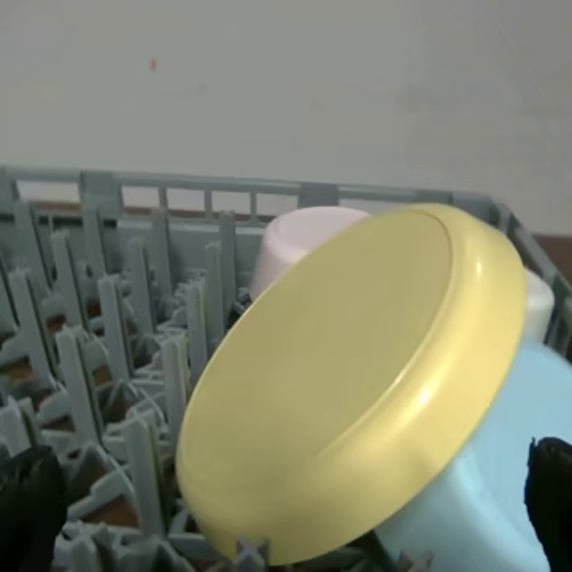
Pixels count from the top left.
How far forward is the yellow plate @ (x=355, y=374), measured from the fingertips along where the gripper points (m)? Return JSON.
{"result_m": 0.080}
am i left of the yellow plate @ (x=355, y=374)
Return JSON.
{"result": true}
